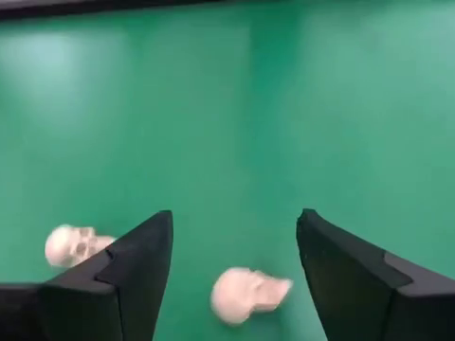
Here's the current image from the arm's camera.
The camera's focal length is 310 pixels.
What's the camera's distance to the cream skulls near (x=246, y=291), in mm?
131mm
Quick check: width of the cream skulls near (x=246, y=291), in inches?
1.1in
